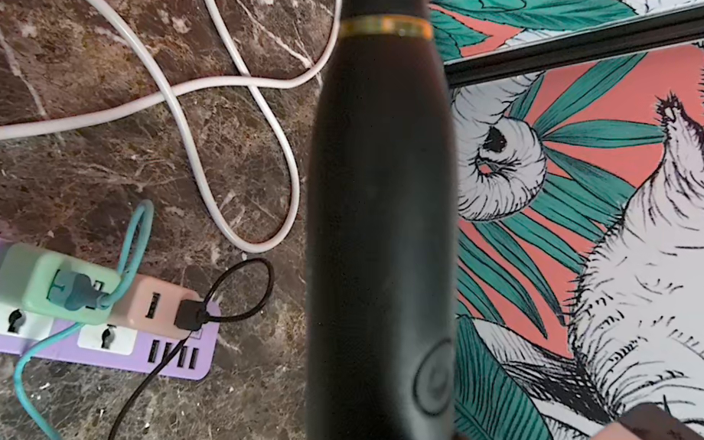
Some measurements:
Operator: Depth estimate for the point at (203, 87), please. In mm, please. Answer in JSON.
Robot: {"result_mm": 394}
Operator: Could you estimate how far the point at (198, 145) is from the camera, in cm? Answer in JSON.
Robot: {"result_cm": 40.0}
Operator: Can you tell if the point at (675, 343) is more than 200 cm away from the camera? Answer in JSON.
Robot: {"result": false}
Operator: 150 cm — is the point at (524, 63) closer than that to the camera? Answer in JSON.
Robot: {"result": true}
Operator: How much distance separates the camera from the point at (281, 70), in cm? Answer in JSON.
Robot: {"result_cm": 48.1}
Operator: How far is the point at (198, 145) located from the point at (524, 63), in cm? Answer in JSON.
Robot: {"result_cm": 57.5}
